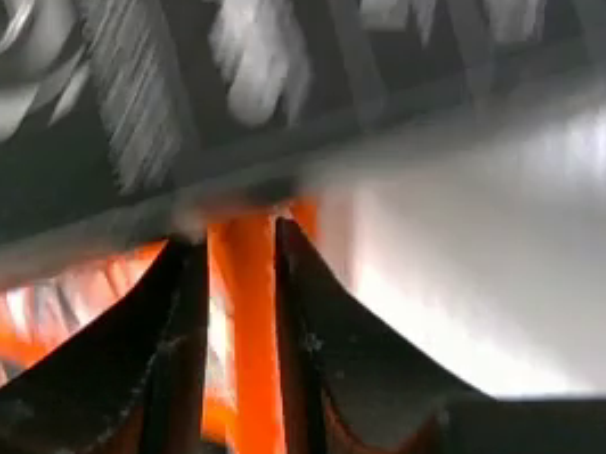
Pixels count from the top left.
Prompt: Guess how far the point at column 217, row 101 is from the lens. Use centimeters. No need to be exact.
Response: 10 cm

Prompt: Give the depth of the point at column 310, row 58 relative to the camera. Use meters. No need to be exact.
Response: 0.10 m

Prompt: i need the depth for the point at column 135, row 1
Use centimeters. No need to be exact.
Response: 10 cm

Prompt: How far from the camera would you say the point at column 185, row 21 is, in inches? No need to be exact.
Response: 4 in

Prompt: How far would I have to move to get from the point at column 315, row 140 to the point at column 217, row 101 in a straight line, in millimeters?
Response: 12 mm

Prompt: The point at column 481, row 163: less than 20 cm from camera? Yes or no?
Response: Yes

